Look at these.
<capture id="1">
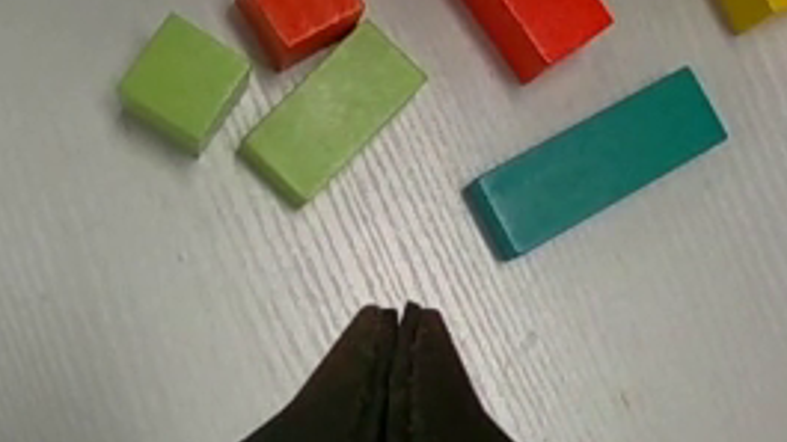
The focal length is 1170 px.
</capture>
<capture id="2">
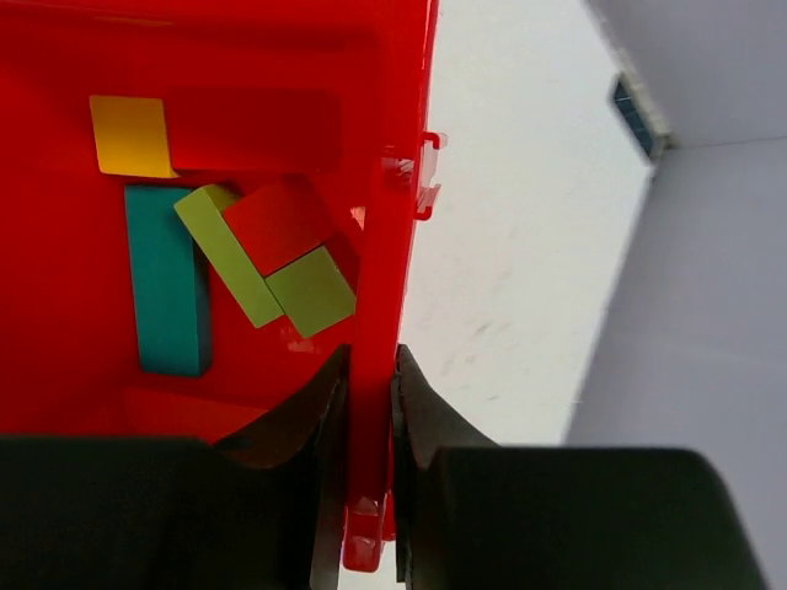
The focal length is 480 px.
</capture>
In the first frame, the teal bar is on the right.
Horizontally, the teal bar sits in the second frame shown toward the left.
